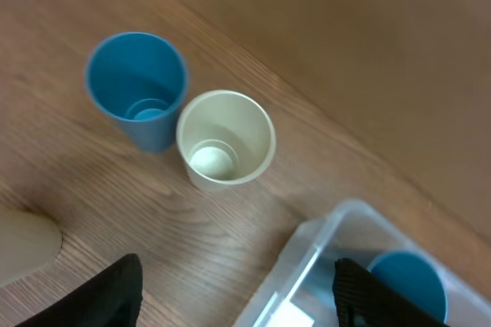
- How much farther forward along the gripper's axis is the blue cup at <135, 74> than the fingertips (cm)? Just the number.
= 27.7
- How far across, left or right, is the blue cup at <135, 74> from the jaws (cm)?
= left: 12.0
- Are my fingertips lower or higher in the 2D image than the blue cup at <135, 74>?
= lower
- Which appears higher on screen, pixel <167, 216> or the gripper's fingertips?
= pixel <167, 216>
